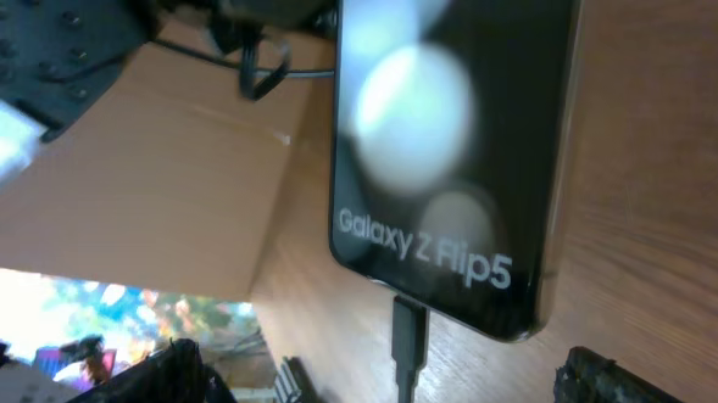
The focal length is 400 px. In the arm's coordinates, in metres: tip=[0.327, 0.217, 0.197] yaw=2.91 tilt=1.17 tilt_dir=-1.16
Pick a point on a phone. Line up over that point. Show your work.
Phone: at (456, 74)
Spot straight below the gripper: (710, 375)
Gap right in the image ≈ 0.039 m, after correcting for the viewing angle (in raw pixels, the point is left of the landing spot)
Gap up in the image ≈ 0.053 m
Image right, in the arm's axes = (cos(yaw), sin(yaw)) = (cos(2.91), sin(2.91)) = (-0.973, 0.230)
Image up, in the arm's axes = (-sin(yaw), cos(yaw)) = (-0.230, -0.973)
Move = gap right * image right + gap up * image up = 0.039 * (-0.973, 0.230) + 0.053 * (-0.230, -0.973) = (-0.050, -0.043) m
Goal = tip + move = (0.327, 0.217) + (-0.050, -0.043) = (0.277, 0.174) m
Distance to move = sqrt((-0.050)^2 + (-0.043)^2) = 0.066 m
Lined up before moving (within 0.02 m)? 0.066 >= 0.02, so no
